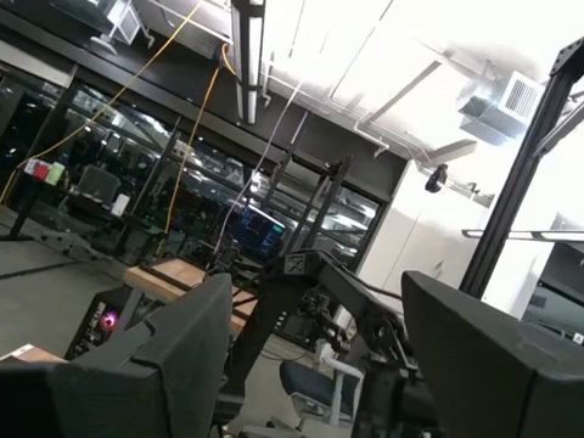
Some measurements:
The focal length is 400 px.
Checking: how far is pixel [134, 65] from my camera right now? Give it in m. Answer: 4.95 meters, roughly.
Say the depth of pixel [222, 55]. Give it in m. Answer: Its depth is about 4.86 meters.
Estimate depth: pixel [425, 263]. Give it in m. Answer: 4.92 meters, roughly.
